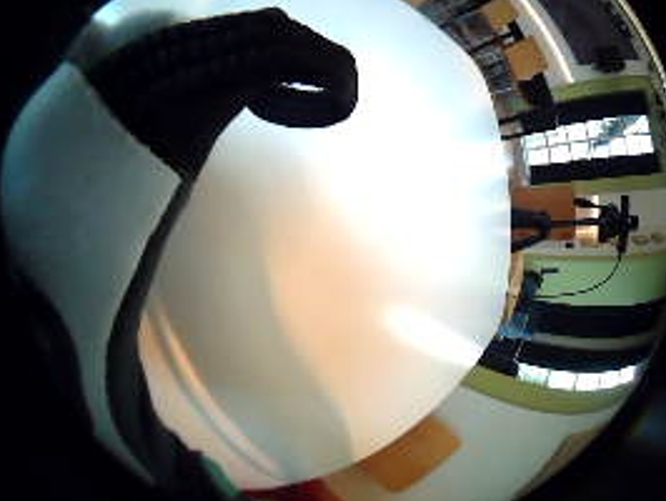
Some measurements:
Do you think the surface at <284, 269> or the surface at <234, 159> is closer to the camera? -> The surface at <234, 159>.
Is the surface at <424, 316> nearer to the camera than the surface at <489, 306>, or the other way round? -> The surface at <424, 316>.
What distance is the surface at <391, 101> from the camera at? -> Around 13.5 centimeters.
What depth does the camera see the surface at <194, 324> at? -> Around 10.2 centimeters.
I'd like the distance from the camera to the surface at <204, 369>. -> Around 10.9 centimeters.
